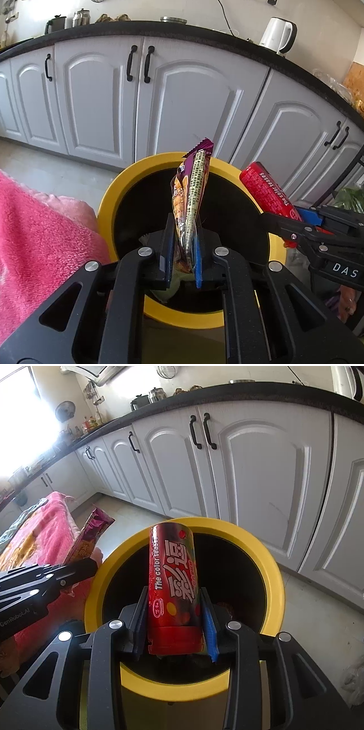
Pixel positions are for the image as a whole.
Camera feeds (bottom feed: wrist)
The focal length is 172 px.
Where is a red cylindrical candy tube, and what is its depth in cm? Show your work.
Pixel: (173, 584)
Opposite edges: (148, 590), (198, 587)
Apparent size = sqrt((198 - 148)^2 + (590 - 587)^2) = 50 px
True size ≈ 3.1 cm
Depth = focal length * true size / apparent size = 172 * 3.1 / 50 = 10.7 cm
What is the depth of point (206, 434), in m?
0.437
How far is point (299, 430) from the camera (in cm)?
24.7
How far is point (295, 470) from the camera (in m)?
0.334
